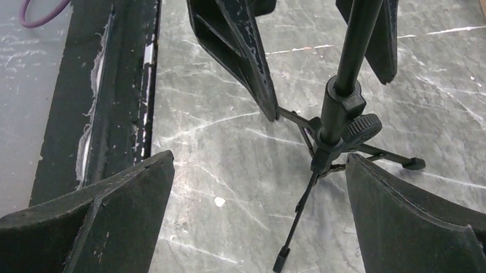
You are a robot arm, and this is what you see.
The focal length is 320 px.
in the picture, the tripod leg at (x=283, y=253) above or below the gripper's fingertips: Below
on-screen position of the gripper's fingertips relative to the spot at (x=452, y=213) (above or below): Above
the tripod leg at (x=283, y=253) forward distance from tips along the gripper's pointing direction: 0.3in
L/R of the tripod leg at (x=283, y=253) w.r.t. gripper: Right
